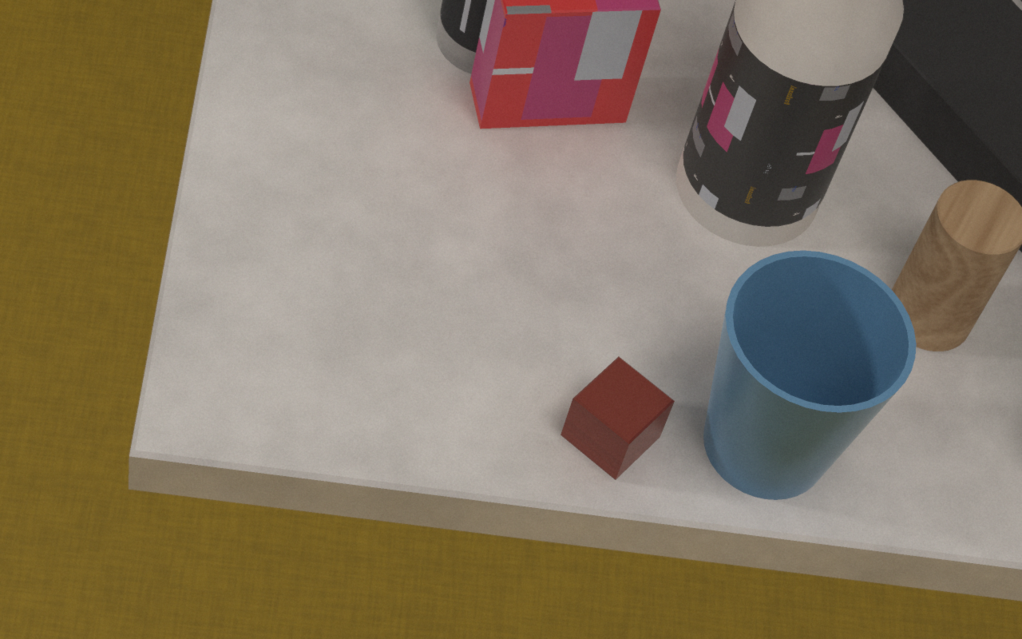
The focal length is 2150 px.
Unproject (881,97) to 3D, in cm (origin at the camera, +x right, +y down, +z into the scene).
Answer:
(17.8, -10.7, 103.4)

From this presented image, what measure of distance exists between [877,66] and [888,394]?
0.480 feet

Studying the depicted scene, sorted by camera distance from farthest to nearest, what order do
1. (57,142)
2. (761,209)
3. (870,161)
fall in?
(57,142)
(870,161)
(761,209)

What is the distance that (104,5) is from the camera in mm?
1883

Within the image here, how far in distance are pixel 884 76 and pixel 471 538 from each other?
70.5 cm

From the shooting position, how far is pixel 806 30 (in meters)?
0.861

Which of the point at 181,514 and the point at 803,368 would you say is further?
the point at 181,514

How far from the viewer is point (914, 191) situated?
1003 mm

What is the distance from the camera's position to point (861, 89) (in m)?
0.893

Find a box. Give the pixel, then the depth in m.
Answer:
[560,61], 0.952 m

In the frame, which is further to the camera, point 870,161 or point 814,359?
point 870,161

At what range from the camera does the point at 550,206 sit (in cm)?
96.4

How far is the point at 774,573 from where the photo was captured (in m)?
1.661

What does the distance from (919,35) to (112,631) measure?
2.625ft

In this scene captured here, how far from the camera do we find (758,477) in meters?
0.877

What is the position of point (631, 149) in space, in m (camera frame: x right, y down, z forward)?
(0.056, -0.078, 0.990)

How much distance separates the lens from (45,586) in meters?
1.558

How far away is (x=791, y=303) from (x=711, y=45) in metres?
0.202

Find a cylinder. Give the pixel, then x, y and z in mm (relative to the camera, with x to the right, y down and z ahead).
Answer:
(959, 262), at (187, -24, 899)
